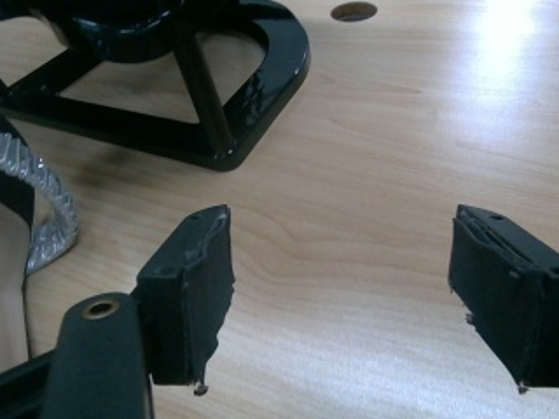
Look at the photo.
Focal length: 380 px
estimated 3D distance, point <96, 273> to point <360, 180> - 169 mm
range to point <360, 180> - 242 mm
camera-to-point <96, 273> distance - 232 mm
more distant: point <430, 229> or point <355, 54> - point <355, 54>
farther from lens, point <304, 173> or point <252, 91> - point <252, 91>
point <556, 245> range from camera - 189 mm
